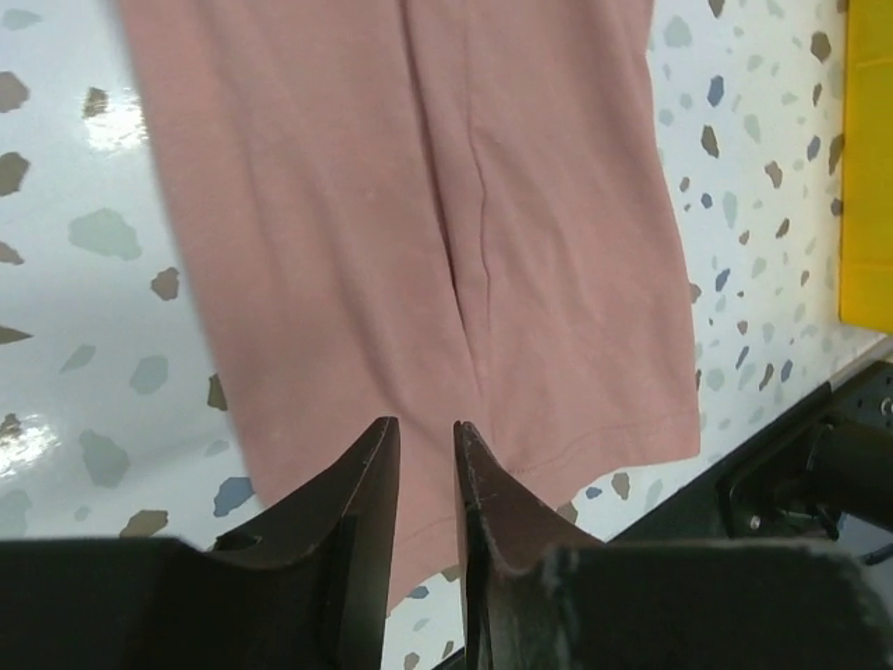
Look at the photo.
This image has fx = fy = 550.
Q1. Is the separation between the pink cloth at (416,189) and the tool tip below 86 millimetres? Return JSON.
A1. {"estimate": false}

